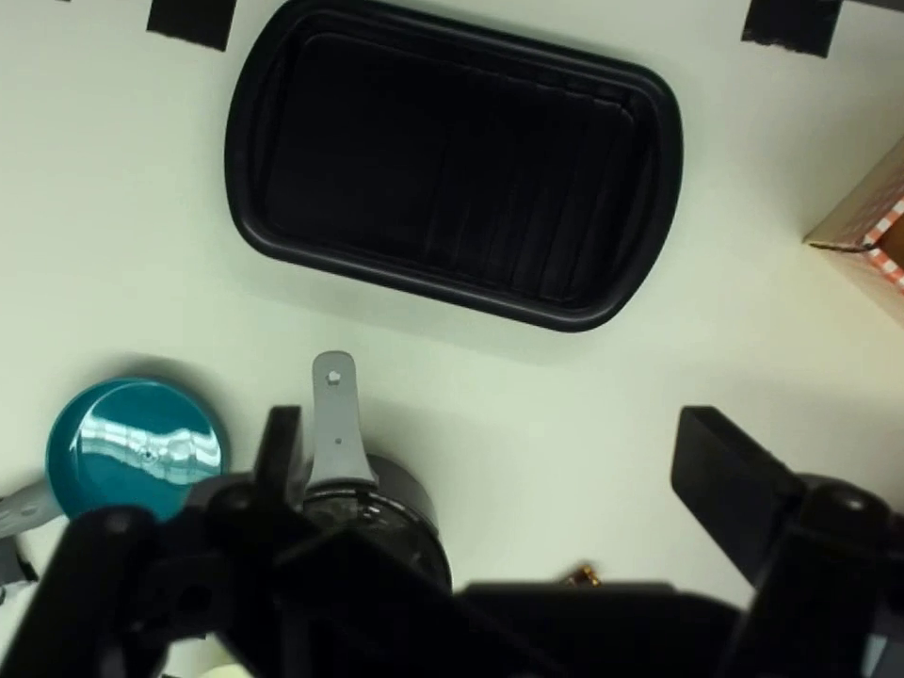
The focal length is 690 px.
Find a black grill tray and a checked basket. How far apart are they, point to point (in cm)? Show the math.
Black grill tray: pixel (451, 170), depth ≈ 41.3 cm
Checked basket: pixel (880, 194), depth ≈ 34.4 cm
Offset across the image ≈ 20.5 cm
Depth offset = 41.3 − 34.4 = 6.9 cm
Distance = √(offset across the image² + depth offset²) = √(20.5² + 6.9²) = 21.6 cm
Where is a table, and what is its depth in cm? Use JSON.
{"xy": [28, 310], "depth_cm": 44.5}
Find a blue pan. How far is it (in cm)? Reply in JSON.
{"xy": [137, 448], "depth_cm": 45.1}
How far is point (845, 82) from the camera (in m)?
0.40
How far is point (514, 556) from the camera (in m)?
0.45
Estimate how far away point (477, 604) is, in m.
0.09
